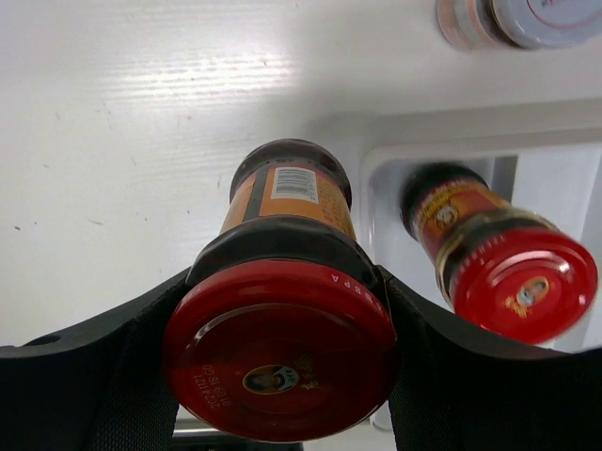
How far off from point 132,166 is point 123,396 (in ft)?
0.809

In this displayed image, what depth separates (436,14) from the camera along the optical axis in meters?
0.245

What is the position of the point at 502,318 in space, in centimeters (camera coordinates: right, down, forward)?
(9.6, 4.2, 17.4)

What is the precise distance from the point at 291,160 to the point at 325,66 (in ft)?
0.422

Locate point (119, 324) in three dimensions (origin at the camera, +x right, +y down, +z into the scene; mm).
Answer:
(-42, 22, 86)

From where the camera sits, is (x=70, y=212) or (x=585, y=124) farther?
(x=70, y=212)

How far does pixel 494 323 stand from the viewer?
17.6 cm

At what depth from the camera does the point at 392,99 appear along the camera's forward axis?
0.882ft

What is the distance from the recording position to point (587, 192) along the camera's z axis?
11.40 inches

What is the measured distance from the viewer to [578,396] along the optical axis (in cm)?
4.1

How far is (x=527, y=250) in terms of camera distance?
16.1 cm

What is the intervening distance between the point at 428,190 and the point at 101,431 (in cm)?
22.9

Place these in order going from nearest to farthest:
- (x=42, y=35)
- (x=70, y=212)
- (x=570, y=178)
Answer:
1. (x=42, y=35)
2. (x=570, y=178)
3. (x=70, y=212)

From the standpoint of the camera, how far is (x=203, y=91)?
0.269 m

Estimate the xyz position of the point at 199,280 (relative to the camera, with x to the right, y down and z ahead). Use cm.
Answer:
(-2.9, 1.5, 10.5)

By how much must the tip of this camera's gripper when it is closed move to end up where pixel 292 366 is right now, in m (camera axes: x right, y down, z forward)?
(0.004, 0.019, -0.053)

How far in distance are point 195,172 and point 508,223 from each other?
22.3 cm

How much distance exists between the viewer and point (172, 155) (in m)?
0.290

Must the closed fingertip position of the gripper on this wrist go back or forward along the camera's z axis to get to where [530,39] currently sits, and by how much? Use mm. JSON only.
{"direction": "forward", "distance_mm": 21}

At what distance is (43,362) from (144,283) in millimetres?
300

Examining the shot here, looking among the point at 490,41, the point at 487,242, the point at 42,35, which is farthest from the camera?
the point at 42,35

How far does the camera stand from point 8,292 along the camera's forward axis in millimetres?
346

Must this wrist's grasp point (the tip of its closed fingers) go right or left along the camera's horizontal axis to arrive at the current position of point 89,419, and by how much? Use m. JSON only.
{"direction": "left", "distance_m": 0.035}

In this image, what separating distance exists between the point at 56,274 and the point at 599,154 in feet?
1.529

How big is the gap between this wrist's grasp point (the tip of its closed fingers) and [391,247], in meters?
0.186

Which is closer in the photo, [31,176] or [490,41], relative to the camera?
[490,41]

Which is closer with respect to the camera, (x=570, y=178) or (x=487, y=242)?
(x=487, y=242)
